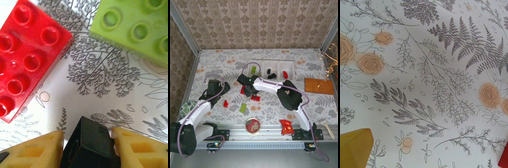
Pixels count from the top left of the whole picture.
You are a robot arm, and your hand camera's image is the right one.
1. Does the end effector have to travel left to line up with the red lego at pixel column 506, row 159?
No
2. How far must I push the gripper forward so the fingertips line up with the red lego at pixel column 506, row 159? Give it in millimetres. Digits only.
54
